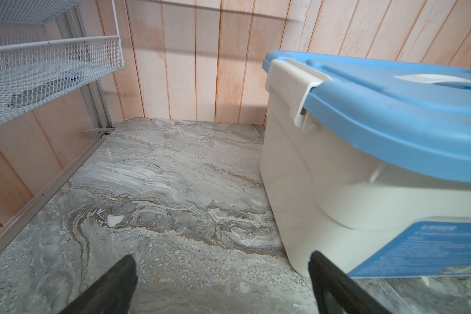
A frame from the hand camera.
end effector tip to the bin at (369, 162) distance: 95 mm
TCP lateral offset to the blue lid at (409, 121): 81 mm right
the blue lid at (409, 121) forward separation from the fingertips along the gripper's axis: 12 mm
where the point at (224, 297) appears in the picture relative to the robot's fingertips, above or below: below
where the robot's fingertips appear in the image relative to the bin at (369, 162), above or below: below
